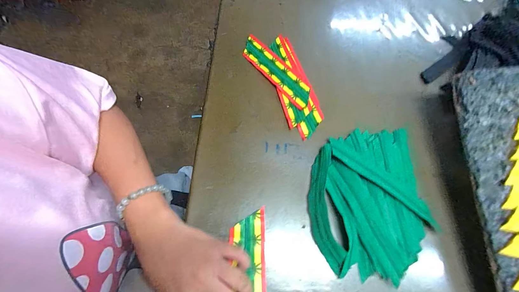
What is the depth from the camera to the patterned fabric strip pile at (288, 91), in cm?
39.9
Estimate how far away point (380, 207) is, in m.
0.300
